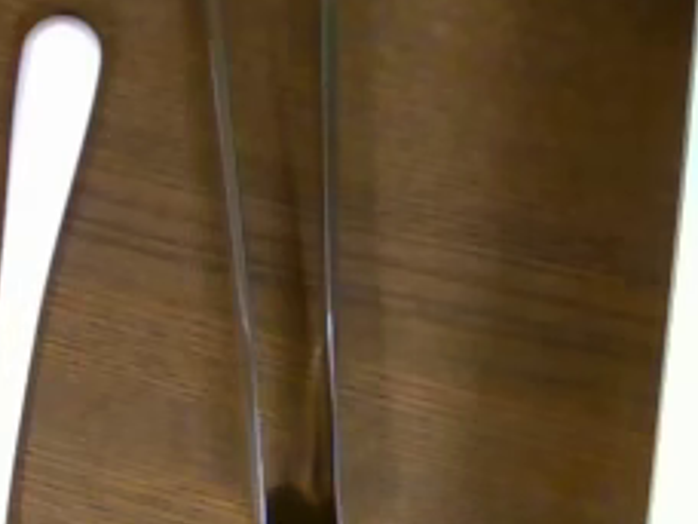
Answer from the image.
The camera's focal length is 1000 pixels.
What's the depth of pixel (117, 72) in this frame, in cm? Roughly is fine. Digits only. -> 27
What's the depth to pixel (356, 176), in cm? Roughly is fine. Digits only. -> 28
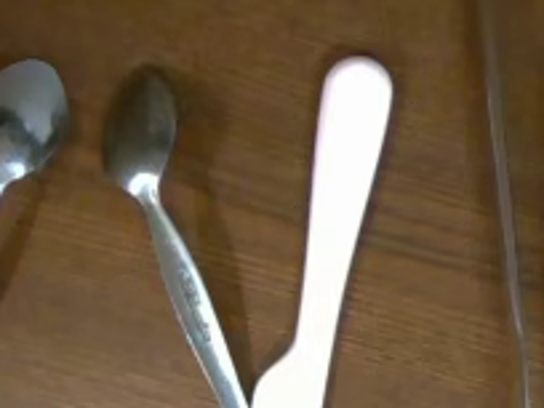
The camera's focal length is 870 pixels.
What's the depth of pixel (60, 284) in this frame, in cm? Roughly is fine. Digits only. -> 31
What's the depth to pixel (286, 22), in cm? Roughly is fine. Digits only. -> 29
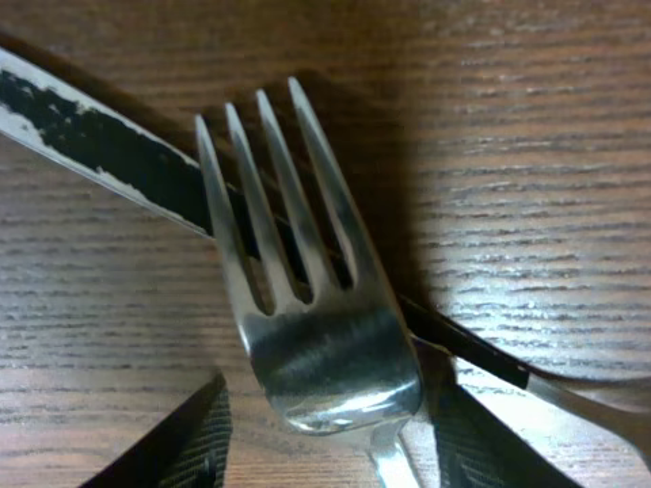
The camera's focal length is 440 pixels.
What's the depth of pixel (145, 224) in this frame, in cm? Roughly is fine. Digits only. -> 8
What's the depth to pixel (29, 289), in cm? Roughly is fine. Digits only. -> 9
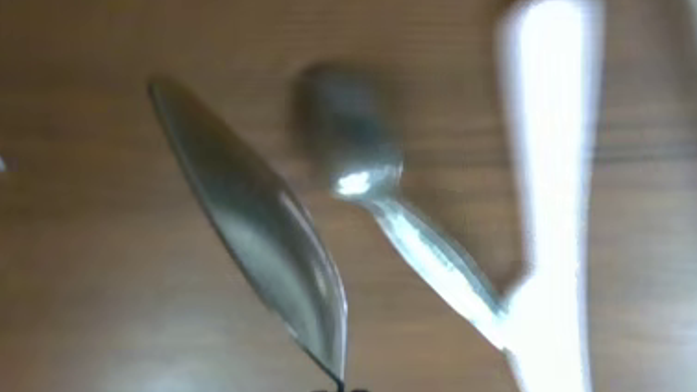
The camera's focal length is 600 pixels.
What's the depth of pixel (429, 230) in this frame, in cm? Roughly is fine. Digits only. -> 21
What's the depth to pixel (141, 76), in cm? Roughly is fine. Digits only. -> 19
